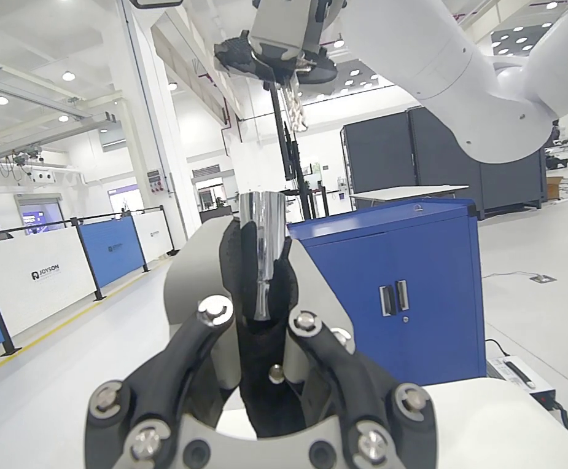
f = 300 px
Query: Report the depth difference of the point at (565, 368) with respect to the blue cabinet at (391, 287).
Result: 23 cm
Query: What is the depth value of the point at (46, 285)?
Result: 305 cm
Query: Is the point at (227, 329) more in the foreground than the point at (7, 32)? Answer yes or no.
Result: yes
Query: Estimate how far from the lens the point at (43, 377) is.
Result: 193 cm
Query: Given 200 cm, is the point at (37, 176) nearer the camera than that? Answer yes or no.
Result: no
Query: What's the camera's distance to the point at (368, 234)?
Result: 100 cm
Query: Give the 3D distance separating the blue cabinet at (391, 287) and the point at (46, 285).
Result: 369 cm
